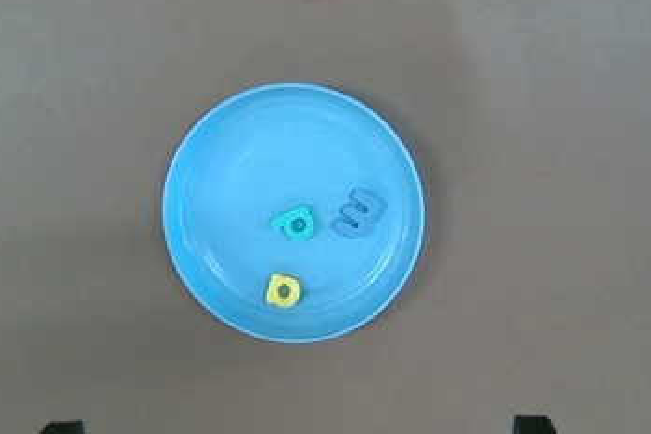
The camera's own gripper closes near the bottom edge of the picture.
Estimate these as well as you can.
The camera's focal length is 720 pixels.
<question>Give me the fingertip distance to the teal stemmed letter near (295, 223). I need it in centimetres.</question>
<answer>About 39.5 cm</answer>
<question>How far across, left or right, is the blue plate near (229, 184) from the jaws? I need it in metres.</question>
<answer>Left 0.084 m</answer>
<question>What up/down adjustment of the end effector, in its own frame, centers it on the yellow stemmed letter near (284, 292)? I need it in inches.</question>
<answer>Down 3.0 in</answer>
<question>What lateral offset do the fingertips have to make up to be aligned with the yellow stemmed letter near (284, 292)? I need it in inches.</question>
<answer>Left 1.6 in</answer>
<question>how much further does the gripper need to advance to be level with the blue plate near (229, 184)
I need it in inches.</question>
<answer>About 15.6 in</answer>
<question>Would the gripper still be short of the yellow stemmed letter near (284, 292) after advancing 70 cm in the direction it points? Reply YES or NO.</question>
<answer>NO</answer>
